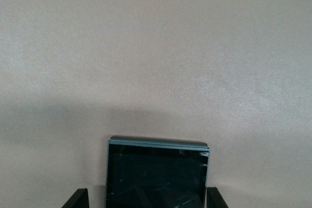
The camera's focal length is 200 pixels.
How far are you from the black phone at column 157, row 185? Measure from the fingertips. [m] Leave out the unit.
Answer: 0.028
